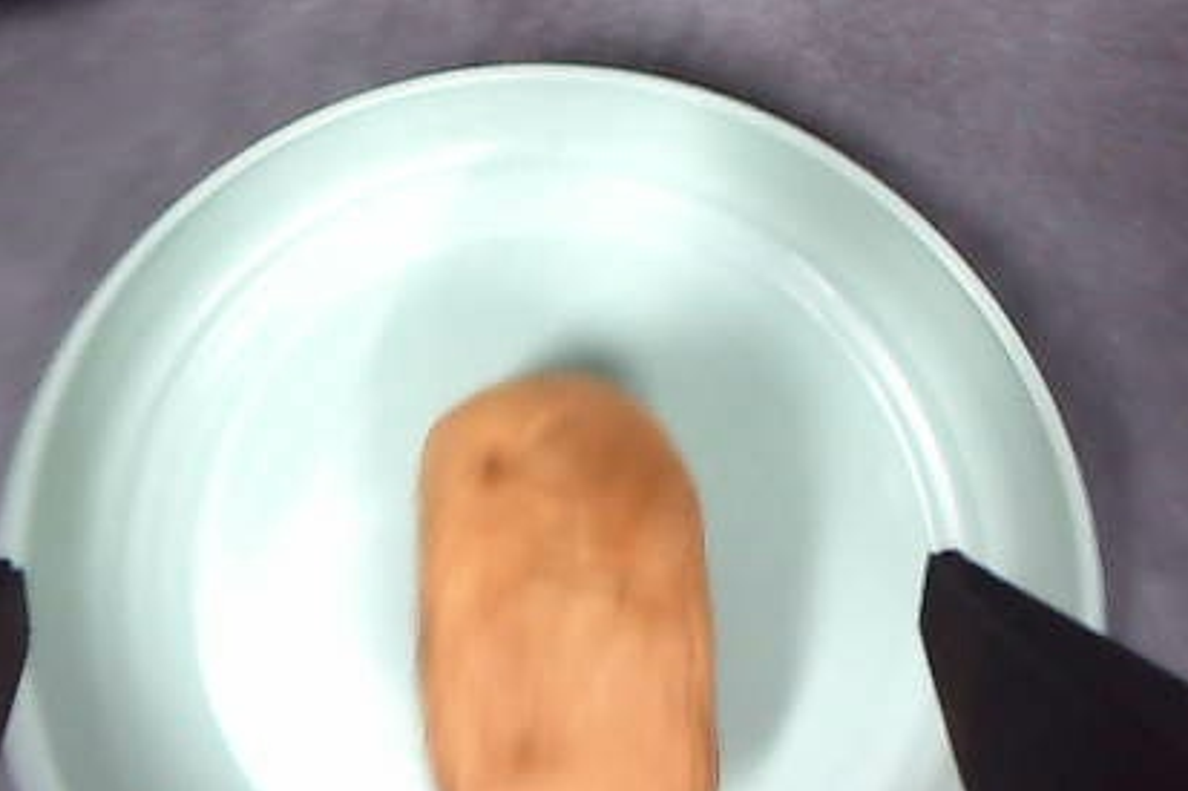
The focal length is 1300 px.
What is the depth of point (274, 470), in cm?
26.1
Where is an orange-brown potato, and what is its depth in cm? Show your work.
Pixel: (562, 550)
Edge pixels: (420, 645), (711, 636)
Size in pixels = sqrt((711 - 420)^2 + (645 - 636)^2) = 291 px
Physical size ≈ 4.7 cm
Distance = focal length * physical size / size in pixels = 1300 * 4.7 / 291 = 21.0 cm
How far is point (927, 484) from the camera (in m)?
0.245
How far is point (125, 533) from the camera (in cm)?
25.8
